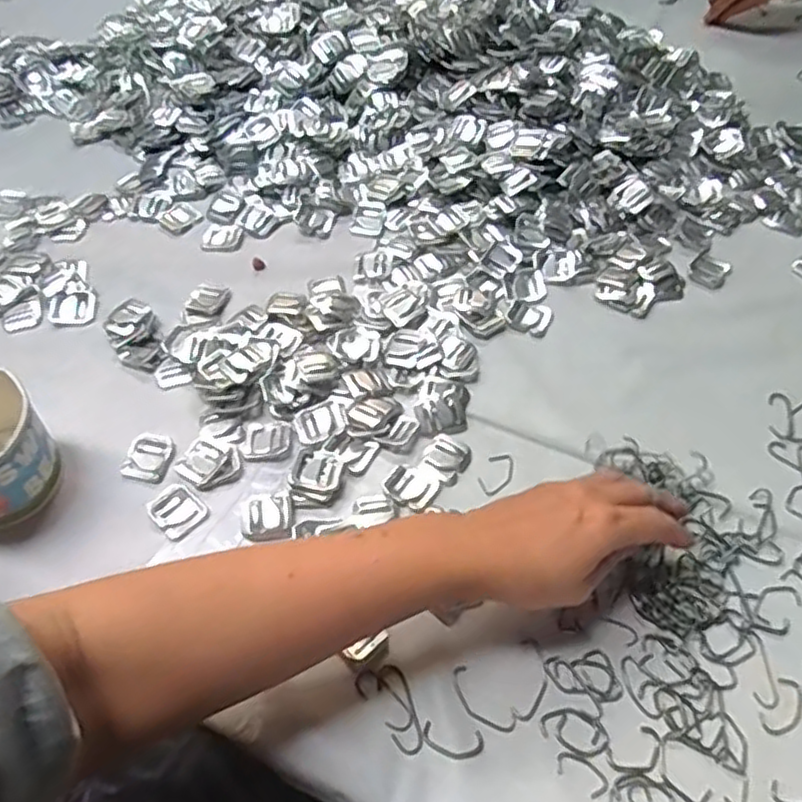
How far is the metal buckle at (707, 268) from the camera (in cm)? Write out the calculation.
Opposite edges: (690, 262), (726, 280)
Real size ~ 3.4 cm
Size in pixels = sqrt((726 - 690)**2 + (280 - 262)**2) = 40 px
Focal length ~ 700 px
Distance = focal length * real size / size in pixels = 700 * 3.4 / 40 = 59.5 cm
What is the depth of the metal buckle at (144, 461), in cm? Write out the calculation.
Opposite edges: (158, 434), (139, 481)
Real size ~ 3.7 cm
Size in pixels = sqrt((158 - 139)**2 + (481 - 434)**2) = 51 px
Distance = focal length * real size / size in pixels = 700 * 3.7 / 51 = 50.8 cm
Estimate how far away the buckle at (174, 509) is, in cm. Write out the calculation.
Opposite edges: (157, 528), (196, 494)
Real size ~ 3.6 cm
Size in pixels = sqrt((196 - 157)**2 + (528 - 494)**2) = 52 px
Distance = focal length * real size / size in pixels = 700 * 3.6 / 52 = 48.5 cm
